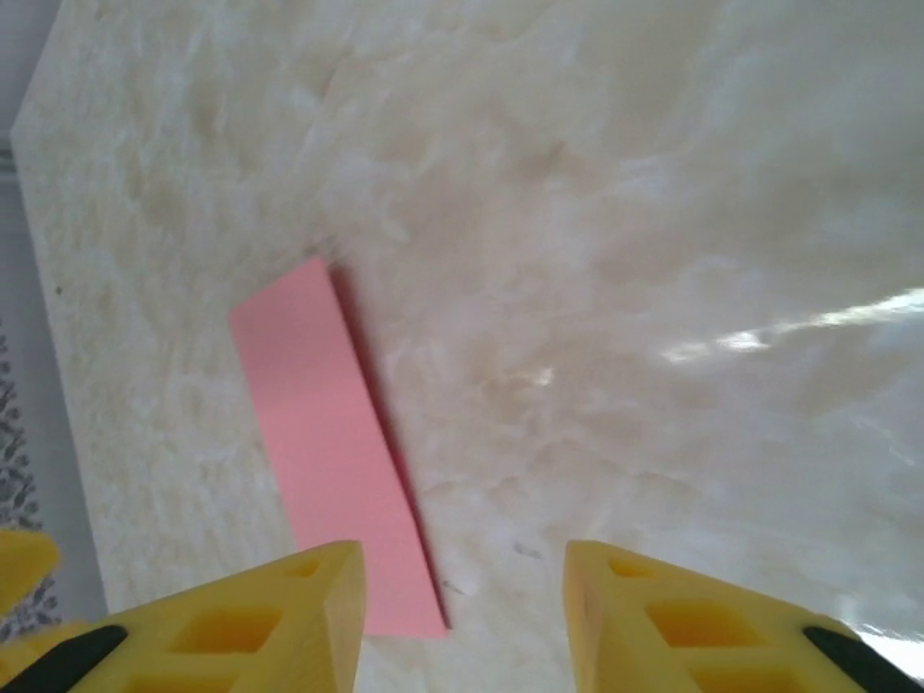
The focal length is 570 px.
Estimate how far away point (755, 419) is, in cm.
16.6
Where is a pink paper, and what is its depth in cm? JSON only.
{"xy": [341, 490], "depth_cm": 30.8}
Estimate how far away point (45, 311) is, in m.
0.709
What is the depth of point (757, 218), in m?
0.159
